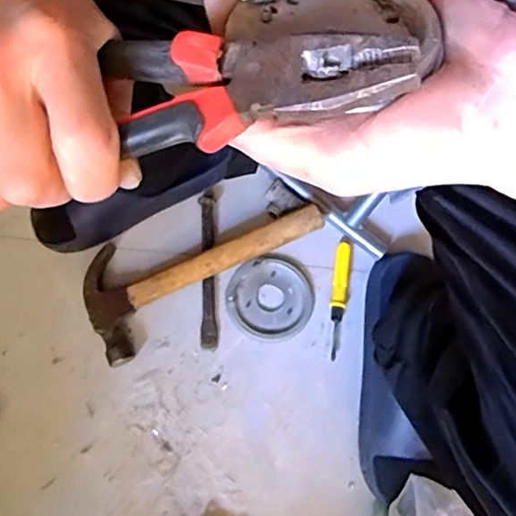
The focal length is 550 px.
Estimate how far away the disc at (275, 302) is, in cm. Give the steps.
Edge pixels: (224, 297), (315, 297)
Actual size ≈ 10.9 cm
Apparent size = 315 - 224 = 91 px
Depth = focal length * actual size / apparent size = 550 * 10.9 / 91 = 65.9 cm
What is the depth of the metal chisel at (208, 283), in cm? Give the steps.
Edge pixels: (207, 190), (209, 350)
Actual size ≈ 20.0 cm
Apparent size = sqrt((209 - 207)^2 + (350 - 190)^2) = 160 px
Depth = focal length * actual size / apparent size = 550 * 20.0 / 160 = 68.8 cm
